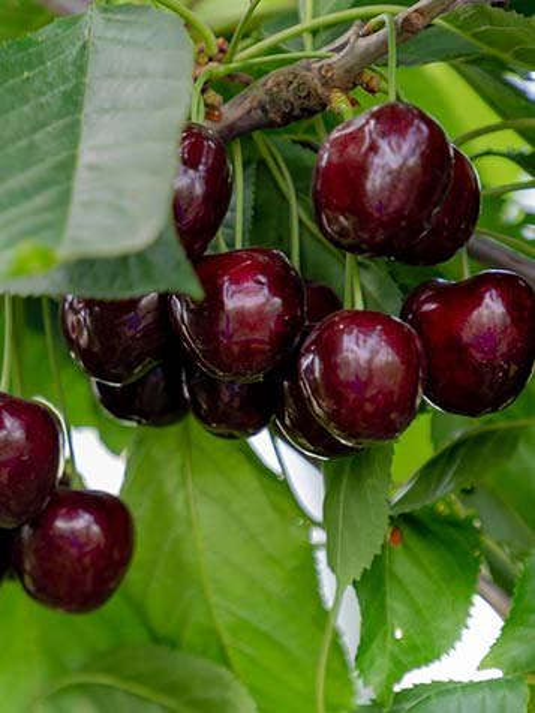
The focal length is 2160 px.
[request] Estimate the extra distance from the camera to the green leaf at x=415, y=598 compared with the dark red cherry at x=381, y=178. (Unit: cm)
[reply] 10.4 cm
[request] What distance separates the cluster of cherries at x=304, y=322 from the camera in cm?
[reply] 39.6 cm
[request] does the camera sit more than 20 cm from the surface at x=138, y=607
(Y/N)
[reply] Y
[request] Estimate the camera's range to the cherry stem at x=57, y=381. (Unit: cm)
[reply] 46.3 cm
